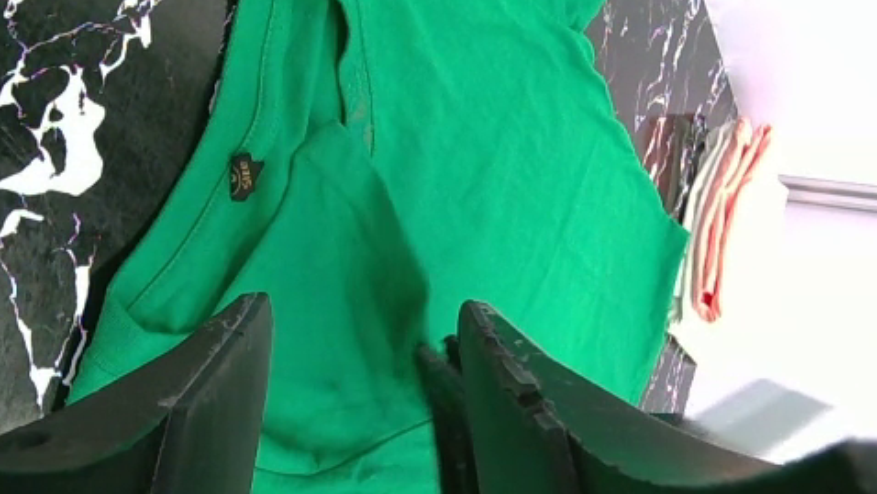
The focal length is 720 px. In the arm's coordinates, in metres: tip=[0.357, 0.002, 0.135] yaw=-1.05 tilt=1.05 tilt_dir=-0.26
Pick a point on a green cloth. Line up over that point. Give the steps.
Green cloth: pixel (417, 96)
Going straight down, the gripper lands at: (62, 230)
Offset right in the image ≈ 0.180 m
Offset up in the image ≈ 0.041 m
Image right, in the arm's axes = (cos(yaw), sin(yaw)) = (cos(-1.05), sin(-1.05)) = (0.498, -0.867)
Image up, in the arm's axes = (-sin(yaw), cos(yaw)) = (0.867, 0.498)
Move = offset right × image right + offset up × image up = 0.180 × (0.498, -0.867) + 0.041 × (0.867, 0.498) = (0.125, -0.136) m
New position = tip + move = (0.357, 0.002) + (0.125, -0.136) = (0.482, -0.134) m
Distance to move = √(0.125² + (-0.136)²) = 0.185 m
Lined up to begin with (within 0.02 m)? 0.185 ≥ 0.02, so no
